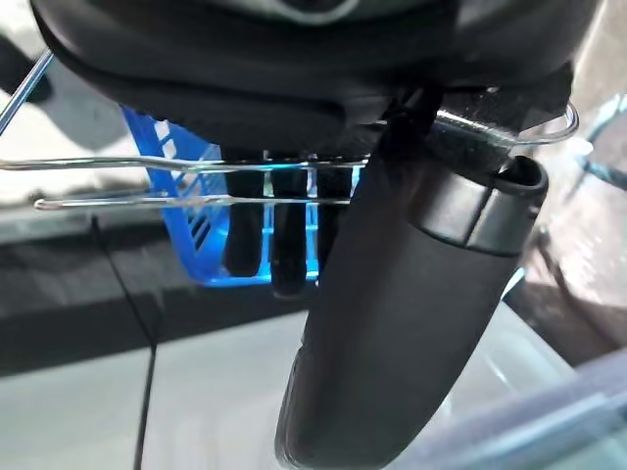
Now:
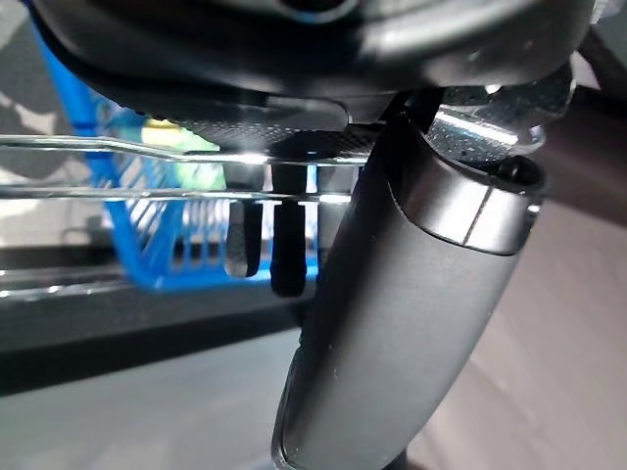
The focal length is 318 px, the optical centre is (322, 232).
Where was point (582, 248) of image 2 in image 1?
out of view
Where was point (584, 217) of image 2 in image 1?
out of view
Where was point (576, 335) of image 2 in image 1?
out of view
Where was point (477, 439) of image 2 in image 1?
out of view
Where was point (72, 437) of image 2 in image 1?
[266, 370]
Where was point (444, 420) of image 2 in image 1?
out of view
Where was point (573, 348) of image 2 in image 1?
out of view
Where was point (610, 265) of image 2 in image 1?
out of view
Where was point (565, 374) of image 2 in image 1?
out of view
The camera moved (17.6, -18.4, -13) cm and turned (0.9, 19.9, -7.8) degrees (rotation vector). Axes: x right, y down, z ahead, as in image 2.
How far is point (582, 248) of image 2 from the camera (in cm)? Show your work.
Match in image 1: out of view, so can't triangulate
Estimated depth ≈ 61.2 cm
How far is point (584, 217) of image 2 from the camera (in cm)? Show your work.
Match in image 1: out of view, so can't triangulate
Estimated depth ≈ 60.6 cm
